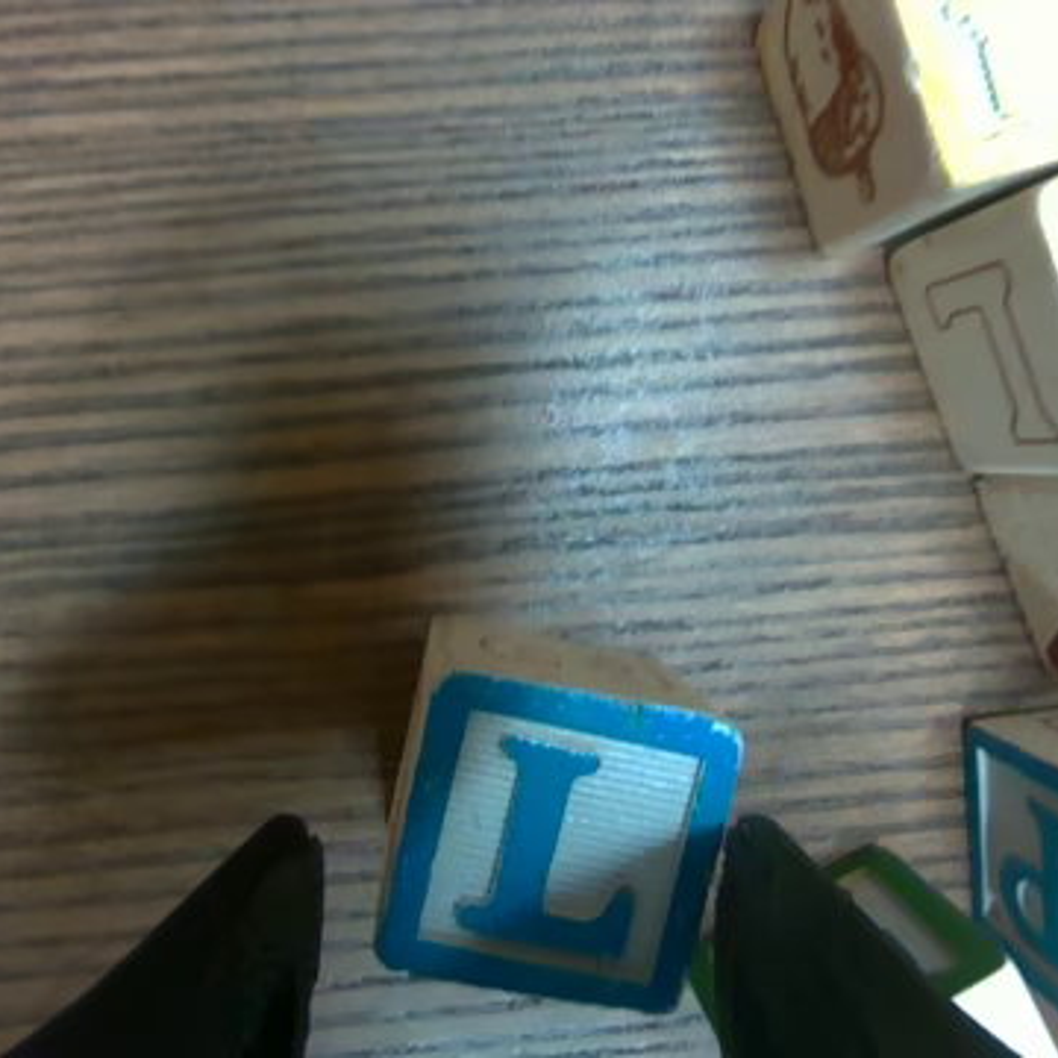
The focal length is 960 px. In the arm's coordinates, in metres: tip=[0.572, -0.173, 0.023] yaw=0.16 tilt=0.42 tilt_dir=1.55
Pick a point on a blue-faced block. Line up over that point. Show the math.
Blue-faced block: pixel (571, 777)
Where the gripper would land: (495, 869)
Error right in the image: about 0.006 m
Error up in the image: about 0.011 m
Image right, in the arm's axes = (cos(yaw), sin(yaw)) = (cos(0.16), sin(0.16)) = (0.987, 0.159)
Image up, in the arm's axes = (-sin(yaw), cos(yaw)) = (-0.159, 0.987)
Move = error right * image right + error up * image up = 0.006 * (0.987, 0.159) + 0.011 * (-0.159, 0.987) = (0.004, 0.012) m
Target = tip + move = (0.572, -0.173) + (0.004, 0.012) = (0.576, -0.161) m
Length of the move = sqrt(0.004^2 + 0.012^2) = 0.013 m
Lined up before moving (within 0.02 m)? 0.013 < 0.02, so yes
